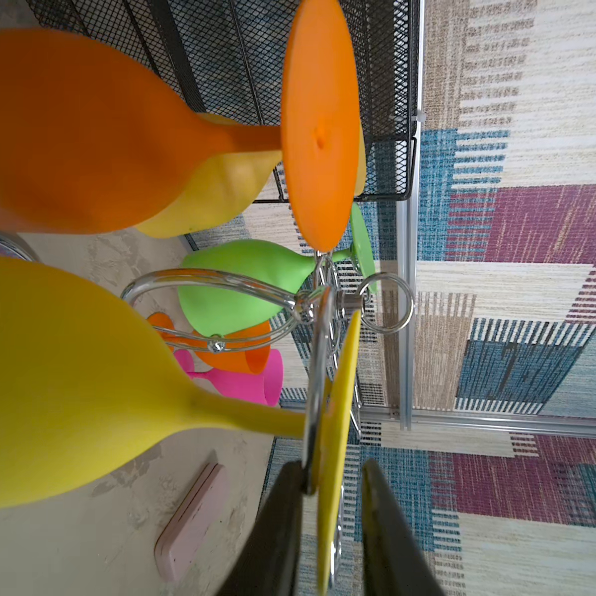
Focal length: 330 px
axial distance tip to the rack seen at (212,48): 37.8 centimeters
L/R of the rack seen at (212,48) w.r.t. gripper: Left
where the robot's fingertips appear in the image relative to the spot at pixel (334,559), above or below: Above
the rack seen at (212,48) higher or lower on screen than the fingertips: Higher
